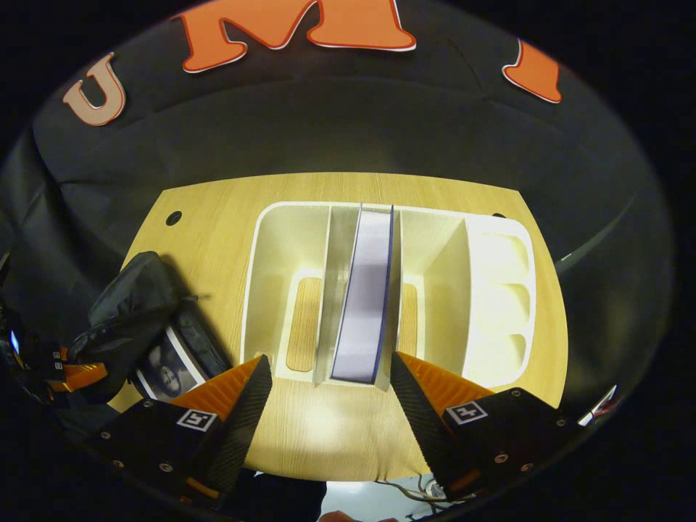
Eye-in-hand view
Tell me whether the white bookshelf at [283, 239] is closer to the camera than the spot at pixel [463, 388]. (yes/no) No
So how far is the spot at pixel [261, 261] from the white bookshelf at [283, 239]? 6.1 cm
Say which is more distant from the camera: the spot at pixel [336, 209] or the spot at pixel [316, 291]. The spot at pixel [316, 291]
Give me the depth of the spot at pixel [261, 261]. 27.0 cm
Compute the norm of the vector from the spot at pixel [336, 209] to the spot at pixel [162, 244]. 48.7 cm
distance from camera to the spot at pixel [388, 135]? 37.8 cm
